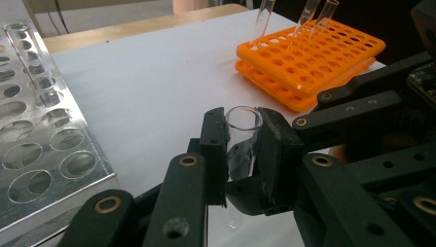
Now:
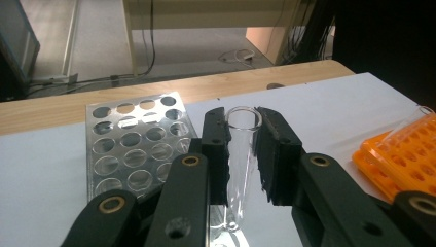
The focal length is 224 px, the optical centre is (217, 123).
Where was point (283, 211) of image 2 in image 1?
[166, 118]
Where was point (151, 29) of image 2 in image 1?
[59, 10]
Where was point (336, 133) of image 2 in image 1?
[227, 54]
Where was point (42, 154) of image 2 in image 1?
out of view
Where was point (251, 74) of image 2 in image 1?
[150, 22]
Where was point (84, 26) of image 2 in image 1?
out of view
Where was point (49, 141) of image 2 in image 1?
out of view
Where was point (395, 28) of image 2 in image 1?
out of view
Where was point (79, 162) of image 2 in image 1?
out of view
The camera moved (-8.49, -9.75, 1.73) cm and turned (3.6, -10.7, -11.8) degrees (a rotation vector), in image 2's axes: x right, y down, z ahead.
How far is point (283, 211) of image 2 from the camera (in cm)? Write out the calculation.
Same point in image 1: (166, 118)
Lens distortion: small
Corrected for the turn = (166, 118) rotated by (-3.6, 10.7, 11.8) degrees = (209, 126)
Shift in y = 126 − 211 = -85 px
Pixels from centre = 126 − 123 = 3 px
Depth = (focal length × move down − pixels from centre × move ahead) / shift = (224 × (-9.75) − 3 × 1.73) / (-85) = (-2184 − 5.19) / (-85) = -2189.19 / (-85) = 25.8 cm
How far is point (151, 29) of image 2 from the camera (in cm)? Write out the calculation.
Same point in image 1: (59, 10)
Lens distortion: small
Corrected for the turn = (59, 10) rotated by (-3.6, 10.7, 11.8) degrees = (139, 14)
Shift in y = 14 − 29 = -15 px
Pixels from centre = 14 − 123 = -109 px
Depth = (focal length × move down − pixels from centre × move ahead) / shift = (224 × (-9.75) − (-109) × 1.73) / (-15) = (-2184 − (-188.57)) / (-15) = -1995.43 / (-15) = 133.0 cm
